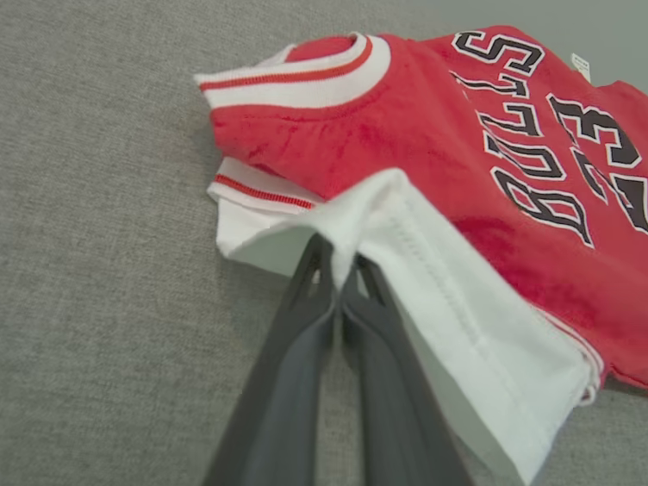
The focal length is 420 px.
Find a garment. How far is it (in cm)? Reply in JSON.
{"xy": [510, 365], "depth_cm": 12.4}
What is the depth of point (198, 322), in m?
0.13
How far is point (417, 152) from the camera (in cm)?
16.7
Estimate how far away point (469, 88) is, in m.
0.25
